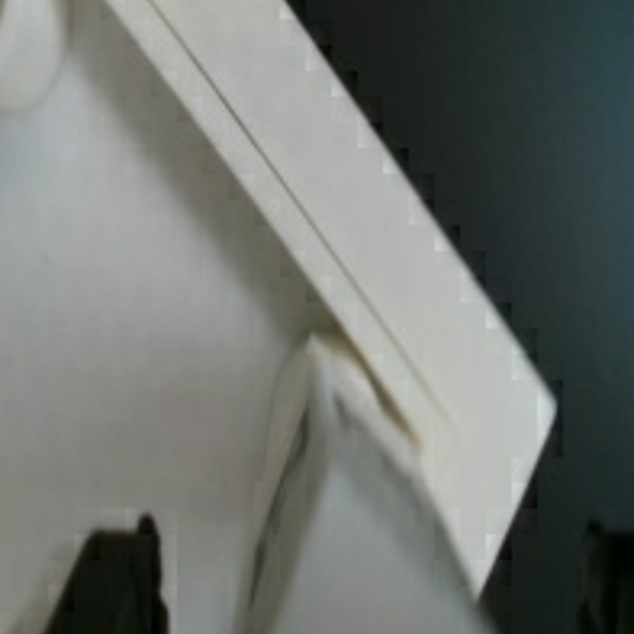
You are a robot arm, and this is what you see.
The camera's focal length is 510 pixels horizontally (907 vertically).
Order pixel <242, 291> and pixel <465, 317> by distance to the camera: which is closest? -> Pixel <465, 317>
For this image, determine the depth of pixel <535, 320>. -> About 16.6 centimetres
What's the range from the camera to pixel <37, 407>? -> About 15.6 centimetres
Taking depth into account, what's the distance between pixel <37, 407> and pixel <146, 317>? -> About 3.5 centimetres
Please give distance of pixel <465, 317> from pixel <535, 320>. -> About 4.6 centimetres
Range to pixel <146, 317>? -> About 15.6 centimetres
